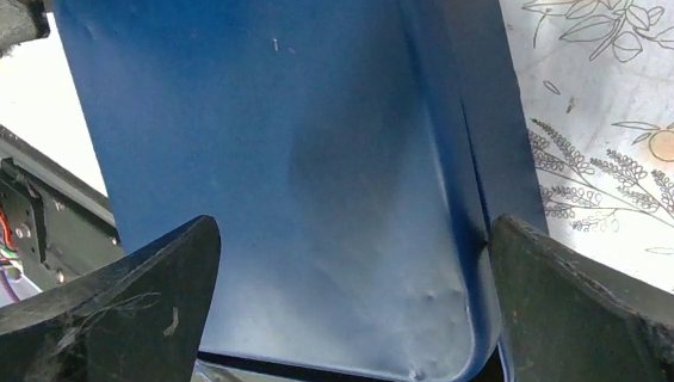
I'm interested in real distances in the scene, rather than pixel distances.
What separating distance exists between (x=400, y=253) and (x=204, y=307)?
0.059 m

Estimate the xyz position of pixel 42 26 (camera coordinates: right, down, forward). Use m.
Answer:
(-0.097, -0.054, 0.170)

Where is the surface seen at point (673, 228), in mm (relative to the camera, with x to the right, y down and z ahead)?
(117, 13, 175)

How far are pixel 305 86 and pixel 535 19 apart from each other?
8.7 centimetres

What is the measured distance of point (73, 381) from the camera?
3.01 inches

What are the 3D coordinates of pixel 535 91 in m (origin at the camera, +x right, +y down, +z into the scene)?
(0.074, -0.037, 0.187)

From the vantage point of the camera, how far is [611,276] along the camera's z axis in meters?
0.093

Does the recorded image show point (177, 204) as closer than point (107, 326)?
No

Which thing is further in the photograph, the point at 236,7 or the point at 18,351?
the point at 236,7

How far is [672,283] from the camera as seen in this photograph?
181 mm

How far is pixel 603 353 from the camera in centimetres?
8.0

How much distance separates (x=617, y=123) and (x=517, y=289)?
0.088 meters

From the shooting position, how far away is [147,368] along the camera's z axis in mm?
102

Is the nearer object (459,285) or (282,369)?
(459,285)

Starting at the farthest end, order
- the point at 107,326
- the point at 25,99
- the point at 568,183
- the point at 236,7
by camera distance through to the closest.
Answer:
the point at 25,99 > the point at 568,183 > the point at 236,7 > the point at 107,326

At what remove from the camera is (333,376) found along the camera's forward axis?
0.202 m

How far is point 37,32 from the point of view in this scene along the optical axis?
0.170 meters

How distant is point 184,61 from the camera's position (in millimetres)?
191

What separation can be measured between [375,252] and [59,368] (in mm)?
106

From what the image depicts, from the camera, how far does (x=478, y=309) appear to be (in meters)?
0.151

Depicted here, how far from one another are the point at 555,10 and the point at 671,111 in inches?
2.01

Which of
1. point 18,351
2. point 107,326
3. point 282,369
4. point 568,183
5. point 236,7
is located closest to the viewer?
point 18,351

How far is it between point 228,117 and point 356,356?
96mm
